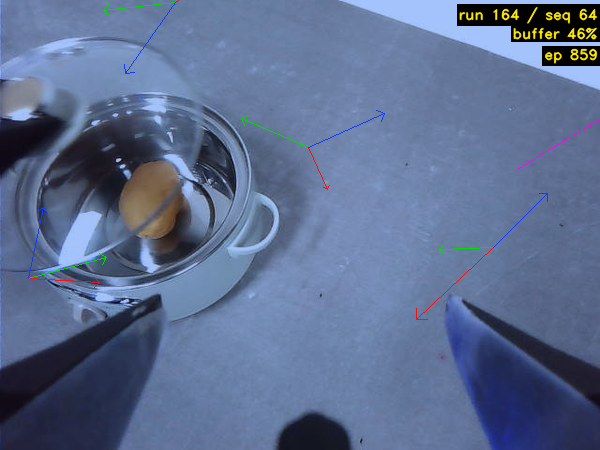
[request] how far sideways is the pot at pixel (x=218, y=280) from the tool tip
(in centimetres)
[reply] left: 9.4
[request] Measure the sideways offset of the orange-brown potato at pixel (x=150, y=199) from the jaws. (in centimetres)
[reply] left: 16.9
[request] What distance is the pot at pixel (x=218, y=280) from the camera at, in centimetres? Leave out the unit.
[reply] 45.4
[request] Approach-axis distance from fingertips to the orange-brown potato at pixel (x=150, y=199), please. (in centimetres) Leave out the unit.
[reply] 32.3
